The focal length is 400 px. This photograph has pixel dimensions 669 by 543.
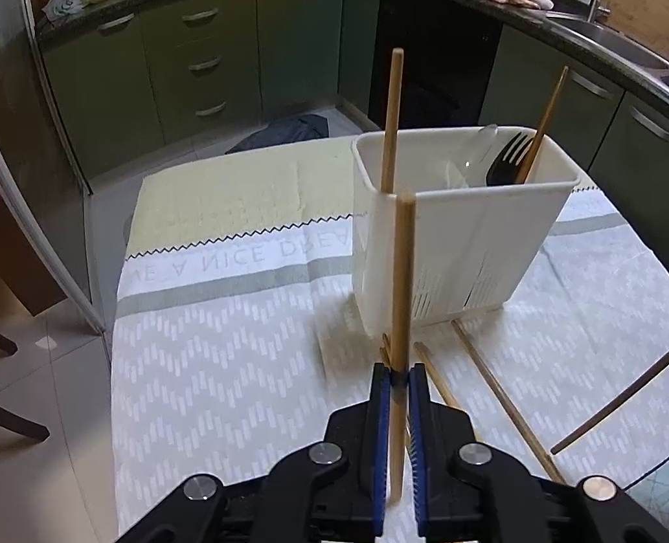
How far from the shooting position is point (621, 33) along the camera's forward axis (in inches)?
35.28

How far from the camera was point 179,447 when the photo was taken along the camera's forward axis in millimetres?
268

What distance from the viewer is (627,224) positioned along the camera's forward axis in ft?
1.365

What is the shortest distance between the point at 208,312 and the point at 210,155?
1.527 metres

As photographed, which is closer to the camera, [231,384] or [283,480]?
[283,480]

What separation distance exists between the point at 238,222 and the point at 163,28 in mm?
1313

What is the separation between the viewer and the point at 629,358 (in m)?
0.298

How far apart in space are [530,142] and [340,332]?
212 millimetres

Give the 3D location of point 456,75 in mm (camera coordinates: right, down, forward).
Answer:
(370, -636, 1127)

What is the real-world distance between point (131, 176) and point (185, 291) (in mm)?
1569

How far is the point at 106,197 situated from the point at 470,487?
1.861 m

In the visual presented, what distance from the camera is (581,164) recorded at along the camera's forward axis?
2.797 feet

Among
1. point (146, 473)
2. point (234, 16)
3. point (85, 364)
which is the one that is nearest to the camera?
point (146, 473)

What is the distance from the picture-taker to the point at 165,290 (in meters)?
0.359

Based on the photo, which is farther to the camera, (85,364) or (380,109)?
(380,109)

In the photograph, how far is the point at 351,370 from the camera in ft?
1.008

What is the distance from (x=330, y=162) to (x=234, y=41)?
1.302 metres

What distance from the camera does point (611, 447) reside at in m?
0.249

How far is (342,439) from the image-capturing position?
0.286ft

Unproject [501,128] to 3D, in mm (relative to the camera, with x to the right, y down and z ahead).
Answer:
(114, -102, 250)

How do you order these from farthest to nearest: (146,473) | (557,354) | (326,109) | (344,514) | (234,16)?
(326,109) > (234,16) > (557,354) > (146,473) > (344,514)

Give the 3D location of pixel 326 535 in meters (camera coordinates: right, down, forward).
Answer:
(-0.003, 0.051, 0.066)

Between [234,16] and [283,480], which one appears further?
[234,16]
